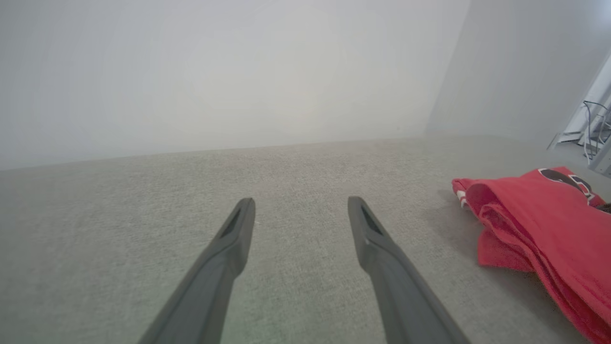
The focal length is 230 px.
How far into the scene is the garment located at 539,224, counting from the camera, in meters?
0.160m

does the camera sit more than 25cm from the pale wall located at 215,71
yes

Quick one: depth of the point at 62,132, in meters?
0.375m

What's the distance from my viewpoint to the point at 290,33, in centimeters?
43.5cm

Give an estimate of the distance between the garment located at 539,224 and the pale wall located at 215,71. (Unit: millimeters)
467mm

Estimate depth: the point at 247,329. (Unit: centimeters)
12.7cm

